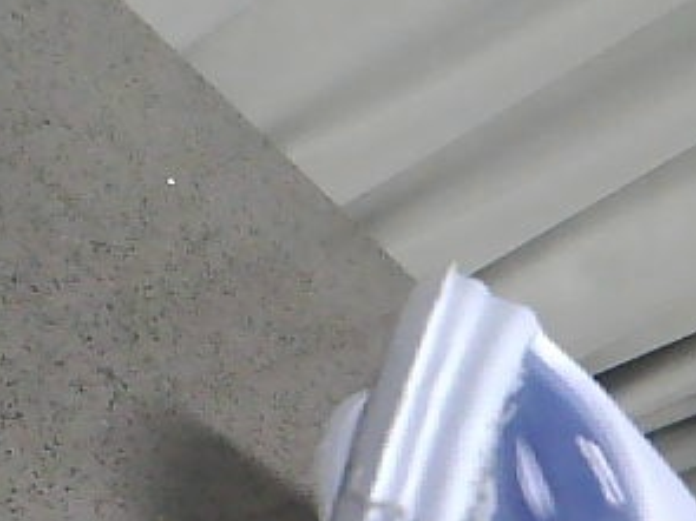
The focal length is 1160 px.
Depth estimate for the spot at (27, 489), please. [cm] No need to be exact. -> The spot at (27, 489) appears at a camera distance of 40 cm.
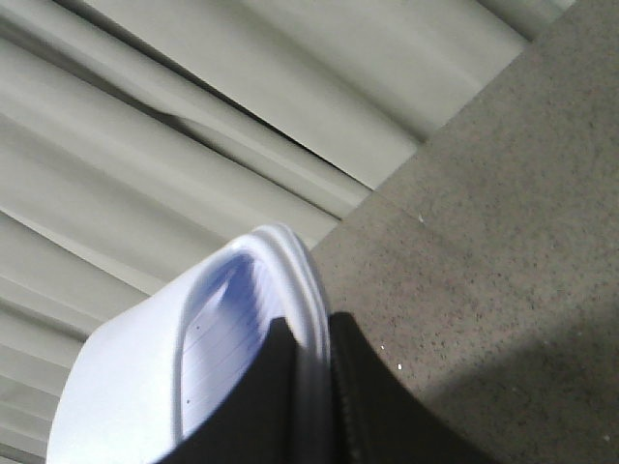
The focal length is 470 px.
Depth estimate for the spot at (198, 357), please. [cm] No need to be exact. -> The spot at (198, 357) appears at a camera distance of 17 cm.
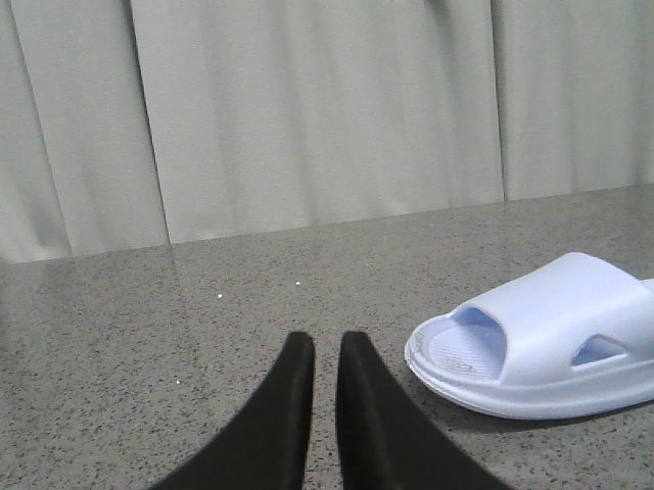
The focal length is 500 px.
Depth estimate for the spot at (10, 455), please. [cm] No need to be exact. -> The spot at (10, 455) appears at a camera distance of 28 cm.
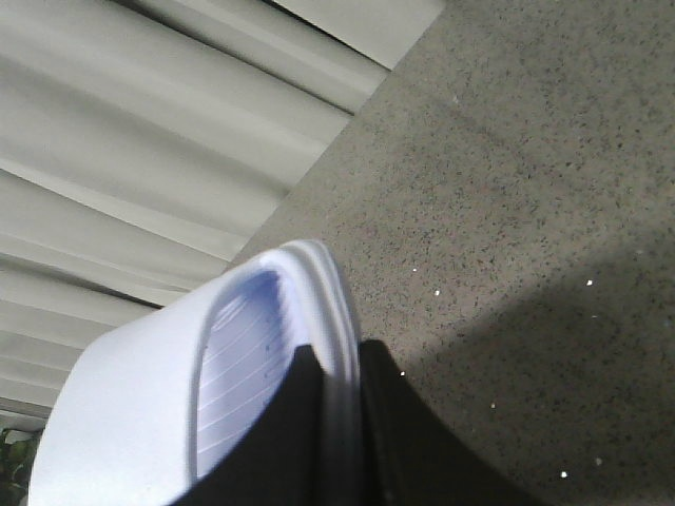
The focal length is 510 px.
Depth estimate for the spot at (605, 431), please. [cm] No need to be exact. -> The spot at (605, 431) appears at a camera distance of 23 cm.
